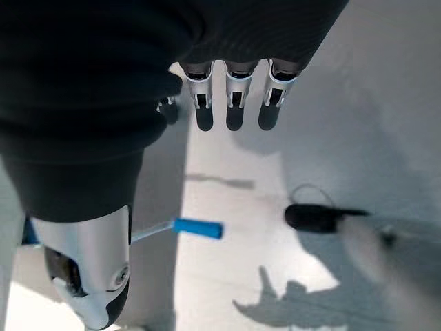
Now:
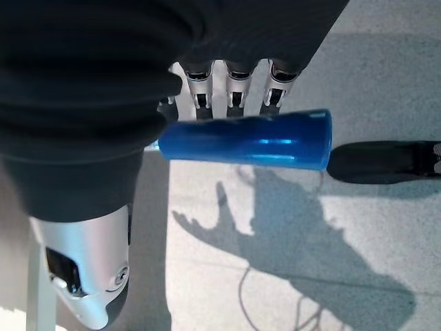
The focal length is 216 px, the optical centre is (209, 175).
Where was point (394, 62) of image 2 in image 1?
[325, 152]
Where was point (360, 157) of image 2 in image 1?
[300, 215]
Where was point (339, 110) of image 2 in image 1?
[290, 181]
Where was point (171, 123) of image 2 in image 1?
on the gripper
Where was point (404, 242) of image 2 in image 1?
[331, 276]
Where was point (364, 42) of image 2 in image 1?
[306, 137]
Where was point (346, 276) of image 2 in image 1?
[293, 298]
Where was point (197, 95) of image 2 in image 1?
on the gripper
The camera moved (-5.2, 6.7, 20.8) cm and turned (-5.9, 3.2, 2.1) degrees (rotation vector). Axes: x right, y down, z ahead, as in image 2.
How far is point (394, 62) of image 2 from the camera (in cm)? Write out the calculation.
Same point in image 1: (325, 152)
Lens distortion: small
With the camera's turn undone = (325, 152) rotated by (5.9, -3.2, -2.1) degrees = (310, 126)
Disparity in x = 310 - 394 = -84 px
Pixels from centre = 310 - 209 = 101 px
Depth = (focal length * move right - pixels from centre * move ahead) / disparity = (216 * (-5.2) - 101 * 20.8) / (-84) = (-1123.2 - 2100.8) / (-84) = -3224 / (-84) = 38.4 cm
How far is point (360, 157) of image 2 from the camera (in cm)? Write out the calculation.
Same point in image 1: (300, 215)
Lens distortion: small
With the camera's turn undone = (300, 215) rotated by (5.9, -3.2, -2.1) degrees = (286, 189)
Disparity in x = 286 - 360 = -74 px
Pixels from centre = 286 - 209 = 77 px
Depth = (focal length * move right - pixels from centre * move ahead) / disparity = (216 * (-5.2) - 77 * 20.8) / (-74) = (-1123.2 - 1601.6) / (-74) = -2724.8 / (-74) = 36.8 cm
